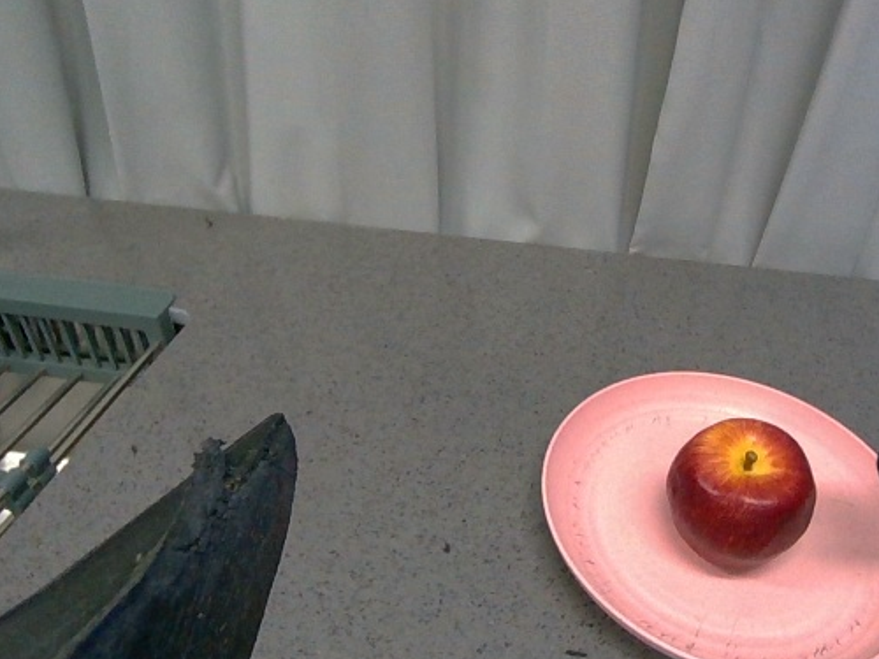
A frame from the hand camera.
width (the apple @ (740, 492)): 82 millimeters
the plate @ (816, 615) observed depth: 388 millimeters
